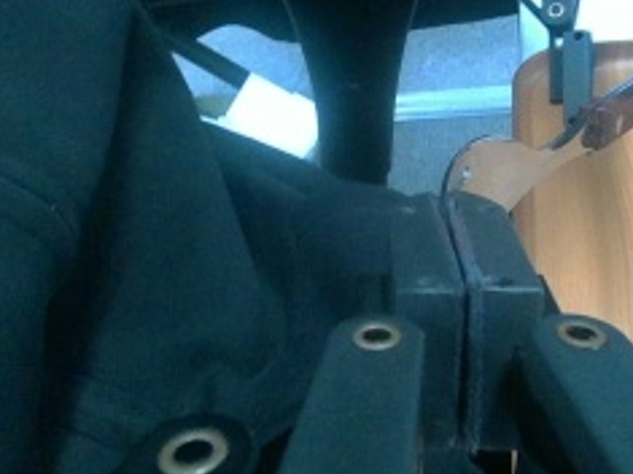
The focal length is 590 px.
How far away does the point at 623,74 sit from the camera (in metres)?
0.302

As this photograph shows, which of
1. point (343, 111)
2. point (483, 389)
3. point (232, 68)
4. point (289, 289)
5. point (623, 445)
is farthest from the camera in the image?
point (232, 68)

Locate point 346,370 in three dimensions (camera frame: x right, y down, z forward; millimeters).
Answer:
(4, 15, 66)

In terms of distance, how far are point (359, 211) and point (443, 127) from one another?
129.2 centimetres

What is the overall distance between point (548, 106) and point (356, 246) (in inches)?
5.35

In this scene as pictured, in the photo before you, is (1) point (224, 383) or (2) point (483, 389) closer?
(2) point (483, 389)

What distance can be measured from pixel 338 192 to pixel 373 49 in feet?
0.629

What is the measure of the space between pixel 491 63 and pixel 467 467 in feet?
5.081

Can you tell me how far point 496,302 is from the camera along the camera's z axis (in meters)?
0.077

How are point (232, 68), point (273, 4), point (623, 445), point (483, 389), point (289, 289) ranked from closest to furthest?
1. point (623, 445)
2. point (483, 389)
3. point (289, 289)
4. point (273, 4)
5. point (232, 68)

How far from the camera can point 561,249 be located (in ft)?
0.792

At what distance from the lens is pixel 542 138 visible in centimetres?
28.5

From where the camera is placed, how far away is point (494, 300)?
0.077m

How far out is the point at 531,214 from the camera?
0.257 metres

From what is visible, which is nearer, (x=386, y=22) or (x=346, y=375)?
(x=346, y=375)

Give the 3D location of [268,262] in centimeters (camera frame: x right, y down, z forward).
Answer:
(-2.2, 1.2, 28.4)

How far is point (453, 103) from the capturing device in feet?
5.017

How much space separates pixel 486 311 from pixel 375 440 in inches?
1.16

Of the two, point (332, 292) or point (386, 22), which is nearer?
point (332, 292)

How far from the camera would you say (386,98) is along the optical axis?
1.596ft

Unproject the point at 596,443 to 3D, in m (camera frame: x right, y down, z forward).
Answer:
(0.027, 0.020, 0.053)

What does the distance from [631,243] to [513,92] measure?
0.117m

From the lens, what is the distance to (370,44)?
0.437 meters
